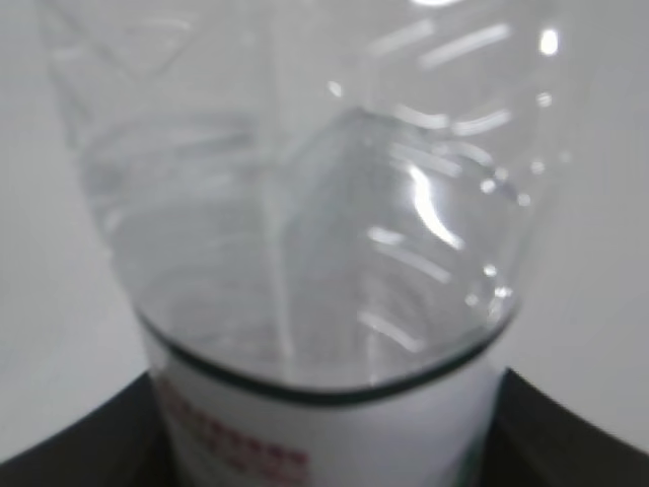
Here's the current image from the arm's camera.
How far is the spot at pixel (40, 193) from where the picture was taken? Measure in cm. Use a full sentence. The depth of the spot at pixel (40, 193) is 28.8 cm.
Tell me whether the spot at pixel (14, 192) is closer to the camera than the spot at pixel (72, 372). yes
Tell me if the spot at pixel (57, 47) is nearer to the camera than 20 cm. no
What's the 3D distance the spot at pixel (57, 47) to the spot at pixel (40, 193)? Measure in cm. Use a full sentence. Taking depth into account, the spot at pixel (57, 47) and the spot at pixel (40, 193) are 8.9 cm apart.
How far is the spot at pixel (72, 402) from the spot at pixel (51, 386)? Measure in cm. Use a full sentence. In the real scene, the spot at pixel (72, 402) and the spot at pixel (51, 386) are separated by 2.4 cm, point to point.
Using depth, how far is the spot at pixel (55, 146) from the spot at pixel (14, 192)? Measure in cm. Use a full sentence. The spot at pixel (55, 146) and the spot at pixel (14, 192) sit about 4.2 cm from each other.
